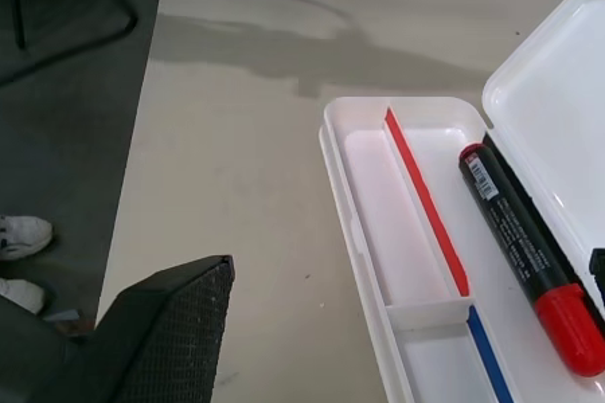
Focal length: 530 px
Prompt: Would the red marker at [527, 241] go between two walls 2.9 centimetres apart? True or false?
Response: True

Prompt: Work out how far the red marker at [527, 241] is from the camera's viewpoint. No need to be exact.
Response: Maybe 23 centimetres.

